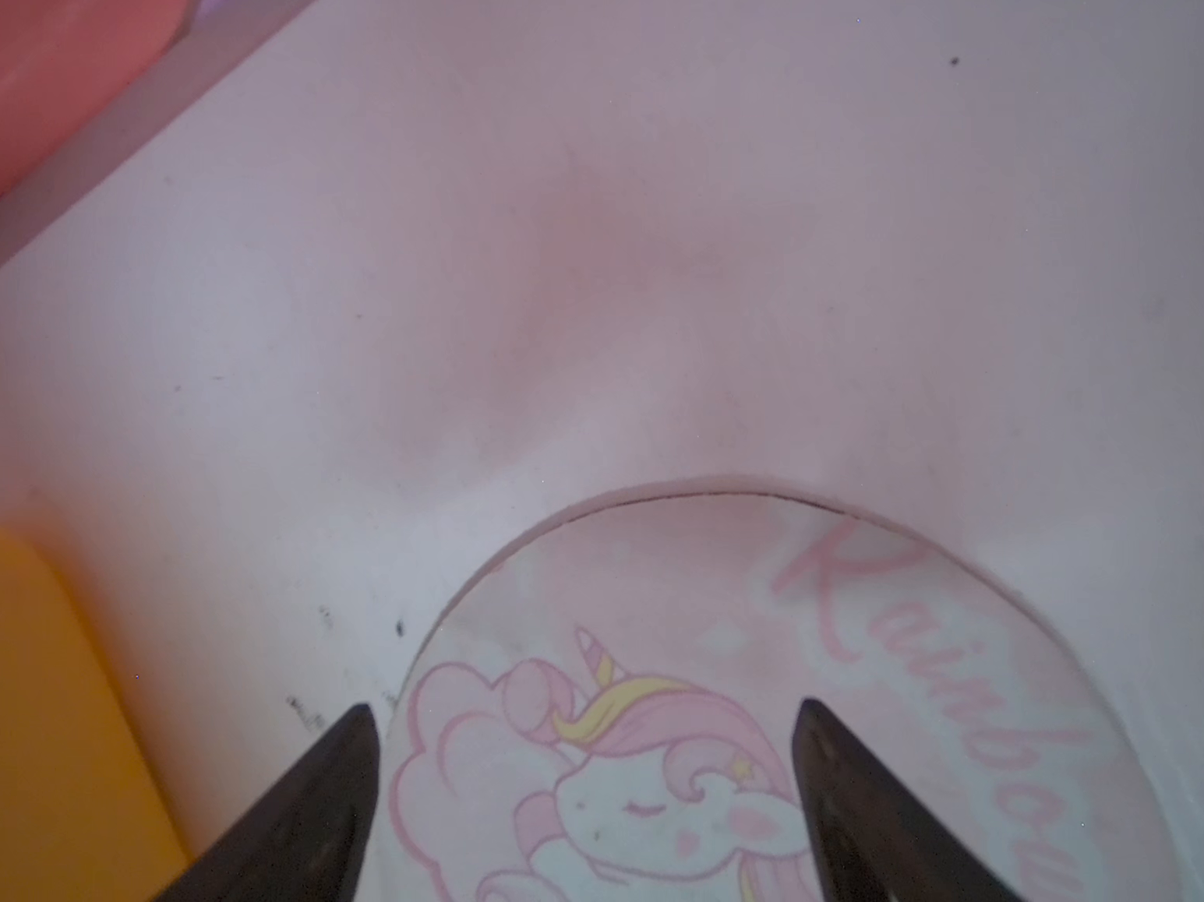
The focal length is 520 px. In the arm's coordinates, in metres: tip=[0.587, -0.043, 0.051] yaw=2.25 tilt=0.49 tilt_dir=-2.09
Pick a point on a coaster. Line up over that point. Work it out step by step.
Coaster: at (587, 763)
Where the gripper would land: (625, 659)
Gap right in the picture ≈ -0.009 m
Gap up in the picture ≈ -0.025 m
Picture right, in the arm's axes = (cos(yaw), sin(yaw)) = (cos(2.25), sin(2.25)) = (-0.628, 0.778)
Picture up, in the arm's axes = (-sin(yaw), cos(yaw)) = (-0.778, -0.628)
Move = gap right × picture right + gap up × picture up = -0.009 × (-0.628, 0.778) + (-0.025) × (-0.778, -0.628) = (0.025, 0.009) m
Target = tip + move = (0.587, -0.043) + (0.025, 0.009) = (0.612, -0.034) m
Length of the move = √(0.025² + 0.009²) = 0.027 m
Lined up before the move (within 0.02 m)? 0.027 ≥ 0.02, so no
